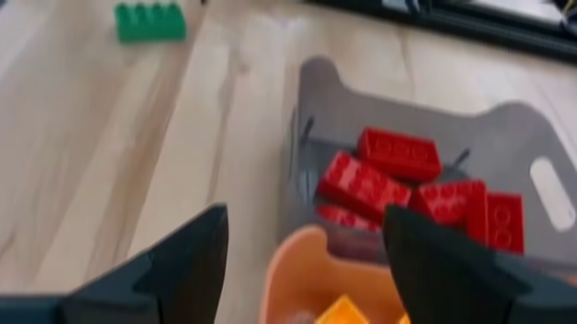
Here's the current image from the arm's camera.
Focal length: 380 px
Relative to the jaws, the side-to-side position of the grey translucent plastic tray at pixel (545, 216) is 17.9 cm right.
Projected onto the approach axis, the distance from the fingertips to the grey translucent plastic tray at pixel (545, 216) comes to 12.8 cm.
